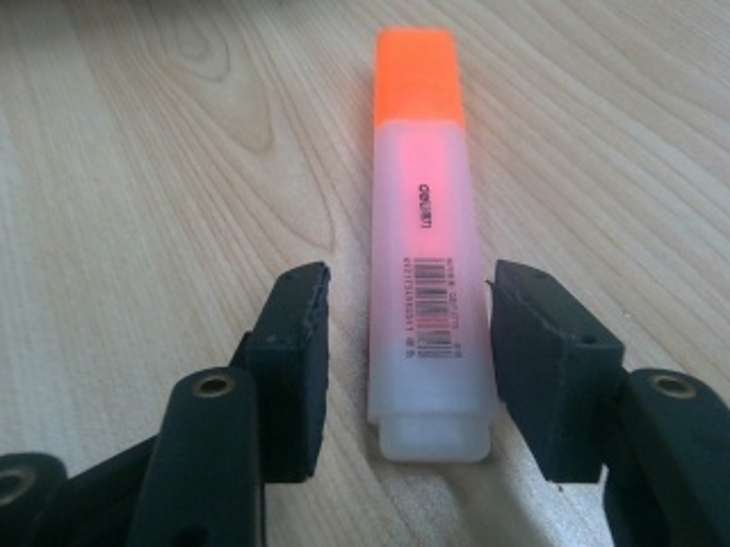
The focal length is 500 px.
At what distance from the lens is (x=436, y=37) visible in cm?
14.3

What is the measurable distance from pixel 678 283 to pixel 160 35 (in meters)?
0.183

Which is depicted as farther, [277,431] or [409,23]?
[409,23]

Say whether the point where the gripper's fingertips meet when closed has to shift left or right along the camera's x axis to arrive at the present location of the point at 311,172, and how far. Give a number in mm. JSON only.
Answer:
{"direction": "left", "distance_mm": 25}

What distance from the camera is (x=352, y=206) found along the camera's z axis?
136 mm

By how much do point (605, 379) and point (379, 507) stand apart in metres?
0.053

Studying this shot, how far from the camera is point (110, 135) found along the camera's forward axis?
15.1 cm

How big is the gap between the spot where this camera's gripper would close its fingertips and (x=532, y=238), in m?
0.042

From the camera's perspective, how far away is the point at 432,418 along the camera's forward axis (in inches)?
3.22

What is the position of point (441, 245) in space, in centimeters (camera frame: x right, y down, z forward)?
(1.5, -0.6, 9.6)

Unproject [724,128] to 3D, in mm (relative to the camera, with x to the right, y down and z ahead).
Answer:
(109, -44, 149)

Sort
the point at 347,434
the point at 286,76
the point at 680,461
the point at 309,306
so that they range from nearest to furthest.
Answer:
the point at 680,461 → the point at 309,306 → the point at 347,434 → the point at 286,76

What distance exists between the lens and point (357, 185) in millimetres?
140

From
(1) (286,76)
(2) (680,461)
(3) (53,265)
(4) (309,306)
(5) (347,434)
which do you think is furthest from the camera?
(1) (286,76)

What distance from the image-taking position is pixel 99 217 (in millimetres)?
135

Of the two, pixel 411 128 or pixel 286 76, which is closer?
pixel 411 128

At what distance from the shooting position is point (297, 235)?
0.430 feet

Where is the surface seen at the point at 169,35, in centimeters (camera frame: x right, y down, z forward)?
(-6.9, -8.5, 17.6)

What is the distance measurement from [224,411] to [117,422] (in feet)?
0.191

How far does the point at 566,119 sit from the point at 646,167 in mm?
27

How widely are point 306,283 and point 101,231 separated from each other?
7.5 centimetres

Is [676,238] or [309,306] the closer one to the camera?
[309,306]

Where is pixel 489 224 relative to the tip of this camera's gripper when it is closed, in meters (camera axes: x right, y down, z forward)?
(0.023, -0.019, 0.020)

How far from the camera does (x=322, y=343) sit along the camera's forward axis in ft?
0.279

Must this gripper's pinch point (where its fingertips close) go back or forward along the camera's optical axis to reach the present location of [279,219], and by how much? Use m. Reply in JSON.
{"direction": "forward", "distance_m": 0.021}

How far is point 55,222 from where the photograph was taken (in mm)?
134
